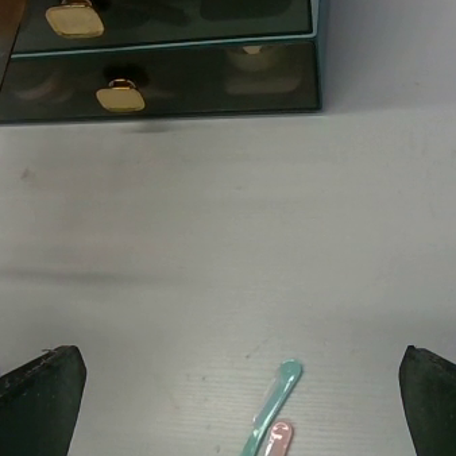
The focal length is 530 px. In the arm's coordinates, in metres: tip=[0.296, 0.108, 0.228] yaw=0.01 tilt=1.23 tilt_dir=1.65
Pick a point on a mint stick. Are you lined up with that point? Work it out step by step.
Mint stick: at (262, 431)
Where the gripper would land if lowered straight down: (309, 434)
Error right in the picture ~ -0.032 m
Error up in the picture ~ 0.003 m
Picture right, in the arm's axes = (cos(yaw), sin(yaw)) = (cos(0.01), sin(0.01)) = (1.000, 0.010)
Picture up, in the arm's axes = (-sin(yaw), cos(yaw)) = (-0.010, 1.000)
Move = error right * picture right + error up * picture up = -0.032 * (1.000, 0.010) + 0.003 * (-0.010, 1.000) = (-0.032, 0.003) m
Target = tip + move = (0.296, 0.108) + (-0.032, 0.003) = (0.264, 0.111) m
Distance to move = sqrt((-0.032)**2 + 0.003**2) = 0.032 m
Lined up (within 0.02 m)? 0.032 >= 0.02, so no
